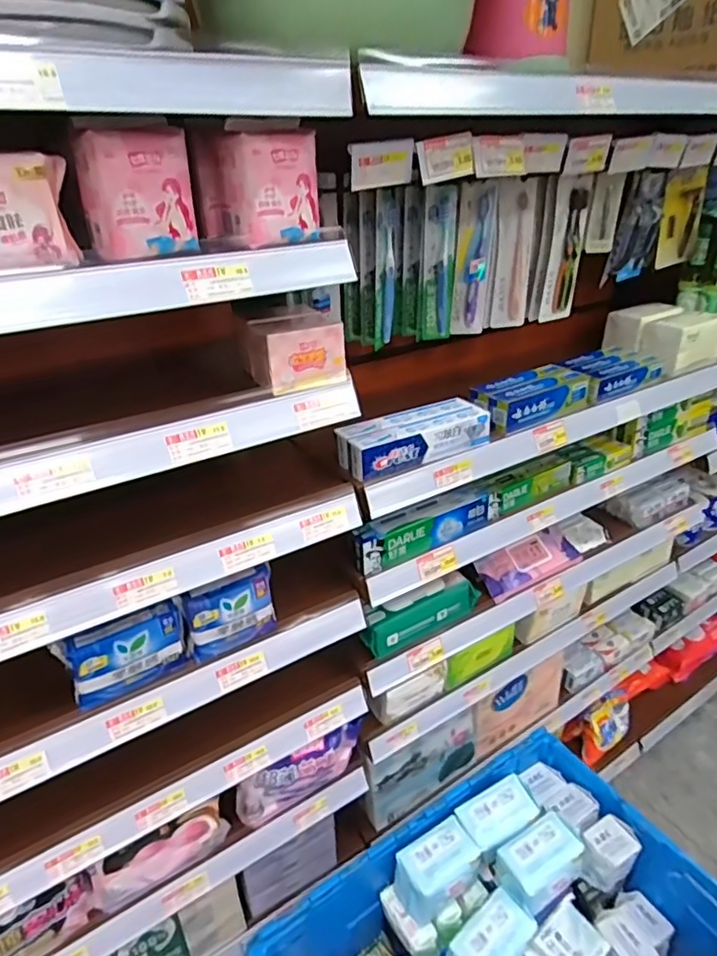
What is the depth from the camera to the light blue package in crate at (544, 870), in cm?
88.4
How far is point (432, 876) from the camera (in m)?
0.852
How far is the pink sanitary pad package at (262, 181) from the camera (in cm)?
60.4
